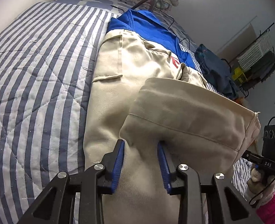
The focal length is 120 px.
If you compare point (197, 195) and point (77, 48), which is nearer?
point (197, 195)

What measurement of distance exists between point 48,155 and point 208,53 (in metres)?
0.67

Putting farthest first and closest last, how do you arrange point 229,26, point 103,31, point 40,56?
point 229,26 > point 103,31 > point 40,56

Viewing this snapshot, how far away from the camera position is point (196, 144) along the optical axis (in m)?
0.10

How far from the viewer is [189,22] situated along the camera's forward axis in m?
1.35

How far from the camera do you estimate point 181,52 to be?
0.33m

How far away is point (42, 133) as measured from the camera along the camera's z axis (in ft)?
0.36

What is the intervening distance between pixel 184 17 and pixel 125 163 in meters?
1.94

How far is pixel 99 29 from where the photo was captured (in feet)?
0.86

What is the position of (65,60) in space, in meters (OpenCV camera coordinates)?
(-0.123, -0.087, 0.171)

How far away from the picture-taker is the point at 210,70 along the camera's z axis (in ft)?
1.40

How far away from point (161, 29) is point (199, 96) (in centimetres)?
33.8

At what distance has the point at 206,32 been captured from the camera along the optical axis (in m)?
1.50

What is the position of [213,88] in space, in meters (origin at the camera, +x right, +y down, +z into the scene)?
(0.315, -0.098, 0.437)

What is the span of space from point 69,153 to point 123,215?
0.09m

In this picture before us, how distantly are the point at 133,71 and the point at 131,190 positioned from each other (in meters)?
0.14

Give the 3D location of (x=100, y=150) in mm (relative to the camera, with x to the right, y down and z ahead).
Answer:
(-37, 38, 112)

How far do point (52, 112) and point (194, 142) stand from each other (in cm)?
16.1

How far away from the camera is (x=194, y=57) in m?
0.55

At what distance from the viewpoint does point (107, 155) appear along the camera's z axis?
9.1 centimetres

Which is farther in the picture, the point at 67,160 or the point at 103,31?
the point at 103,31

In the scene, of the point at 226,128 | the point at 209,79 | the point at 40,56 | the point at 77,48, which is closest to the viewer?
the point at 226,128
